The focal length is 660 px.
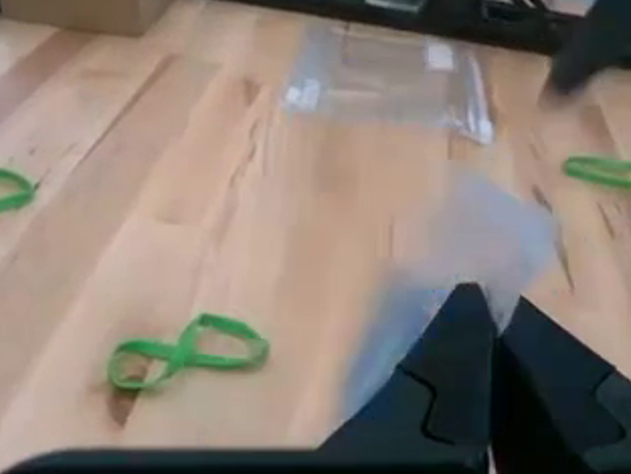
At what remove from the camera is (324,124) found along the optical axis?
46.0 centimetres

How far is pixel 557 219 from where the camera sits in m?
0.395

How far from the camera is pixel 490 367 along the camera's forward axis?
74mm

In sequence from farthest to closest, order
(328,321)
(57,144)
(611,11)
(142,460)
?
(57,144), (328,321), (611,11), (142,460)

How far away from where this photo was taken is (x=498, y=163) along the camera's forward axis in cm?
44.0

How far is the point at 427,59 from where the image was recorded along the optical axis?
556 millimetres

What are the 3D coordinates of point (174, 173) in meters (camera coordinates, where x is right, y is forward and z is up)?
(-0.081, 0.406, 0.038)

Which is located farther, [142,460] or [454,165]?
[454,165]

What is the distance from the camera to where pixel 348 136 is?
0.451 meters

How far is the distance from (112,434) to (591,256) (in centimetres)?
26.8

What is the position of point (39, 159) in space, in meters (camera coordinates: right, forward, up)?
(-0.156, 0.407, 0.046)

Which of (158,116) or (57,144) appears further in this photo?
(158,116)

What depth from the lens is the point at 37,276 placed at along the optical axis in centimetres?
33.5

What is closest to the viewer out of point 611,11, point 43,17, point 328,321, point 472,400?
point 472,400

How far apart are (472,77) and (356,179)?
7.47 inches

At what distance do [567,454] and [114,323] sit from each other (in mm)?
280

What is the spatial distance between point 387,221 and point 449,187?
0.059 meters

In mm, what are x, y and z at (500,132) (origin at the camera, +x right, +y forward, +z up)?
(138, 472, 78)

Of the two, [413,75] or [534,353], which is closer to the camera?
[534,353]

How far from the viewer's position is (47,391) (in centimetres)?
28.5

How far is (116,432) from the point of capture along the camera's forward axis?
27.2 centimetres

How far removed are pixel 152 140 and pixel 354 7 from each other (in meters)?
0.263

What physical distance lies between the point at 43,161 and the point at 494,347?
374 millimetres
